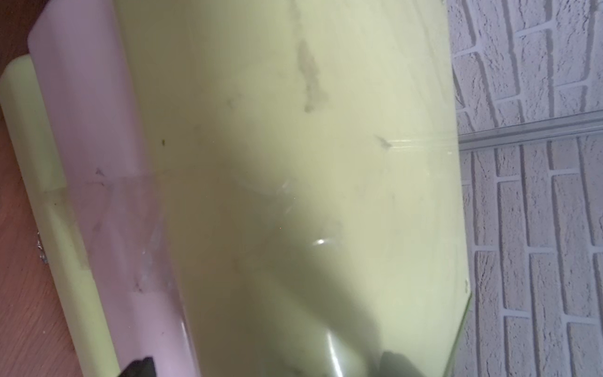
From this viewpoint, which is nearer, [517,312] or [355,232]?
[355,232]

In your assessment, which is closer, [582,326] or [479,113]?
[582,326]

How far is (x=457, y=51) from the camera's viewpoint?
1.878ft

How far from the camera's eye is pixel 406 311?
0.122 metres

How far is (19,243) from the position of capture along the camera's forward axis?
0.641 feet

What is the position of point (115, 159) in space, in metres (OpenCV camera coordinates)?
(-0.074, -0.011, 0.117)

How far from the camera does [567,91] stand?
0.631 m

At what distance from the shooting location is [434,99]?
0.576 ft

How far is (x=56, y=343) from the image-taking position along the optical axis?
0.209 m

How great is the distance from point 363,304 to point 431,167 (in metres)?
0.095

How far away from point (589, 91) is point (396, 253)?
730 millimetres

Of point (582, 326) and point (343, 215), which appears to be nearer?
point (343, 215)

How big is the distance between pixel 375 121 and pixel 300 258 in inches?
2.04

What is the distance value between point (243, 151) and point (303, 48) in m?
0.028

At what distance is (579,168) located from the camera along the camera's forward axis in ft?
2.235

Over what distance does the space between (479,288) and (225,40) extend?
0.776 m

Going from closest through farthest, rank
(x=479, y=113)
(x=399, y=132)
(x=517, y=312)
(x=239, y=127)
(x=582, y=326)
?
(x=239, y=127)
(x=399, y=132)
(x=582, y=326)
(x=517, y=312)
(x=479, y=113)

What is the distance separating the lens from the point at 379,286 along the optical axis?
0.335ft

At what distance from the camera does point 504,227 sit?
71.6 cm

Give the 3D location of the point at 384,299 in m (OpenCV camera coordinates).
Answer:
(0.026, 0.033, 0.105)

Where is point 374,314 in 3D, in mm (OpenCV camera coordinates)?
(21, 35, 97)

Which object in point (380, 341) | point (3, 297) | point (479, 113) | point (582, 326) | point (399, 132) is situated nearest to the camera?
point (380, 341)

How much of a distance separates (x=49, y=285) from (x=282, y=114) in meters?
0.233
